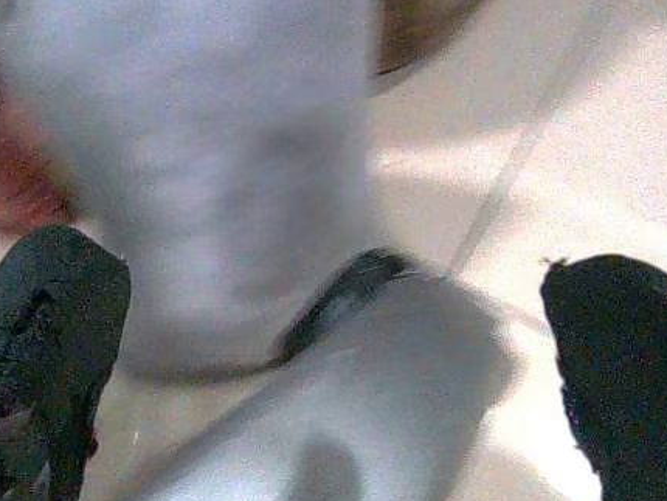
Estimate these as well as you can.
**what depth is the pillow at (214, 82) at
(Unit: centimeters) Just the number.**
35.0

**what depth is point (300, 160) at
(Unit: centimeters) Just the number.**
40.5

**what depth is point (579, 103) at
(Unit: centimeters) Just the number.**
65.1

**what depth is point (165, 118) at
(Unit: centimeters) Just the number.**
35.6

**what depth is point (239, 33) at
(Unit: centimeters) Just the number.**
33.7

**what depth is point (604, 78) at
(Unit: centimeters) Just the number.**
66.6

